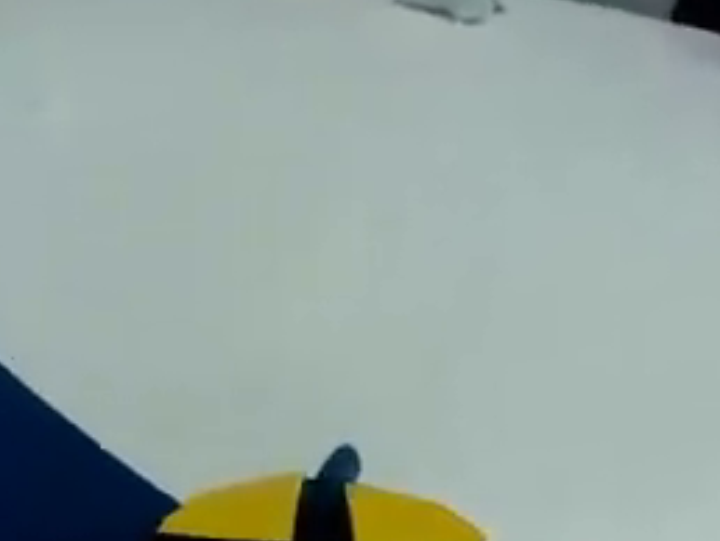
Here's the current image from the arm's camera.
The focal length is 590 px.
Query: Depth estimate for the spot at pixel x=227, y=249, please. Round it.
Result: 30 cm
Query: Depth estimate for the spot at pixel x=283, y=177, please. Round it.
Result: 35 cm
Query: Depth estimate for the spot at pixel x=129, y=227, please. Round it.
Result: 30 cm
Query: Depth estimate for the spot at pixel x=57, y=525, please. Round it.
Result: 17 cm
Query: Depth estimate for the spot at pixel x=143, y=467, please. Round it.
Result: 20 cm
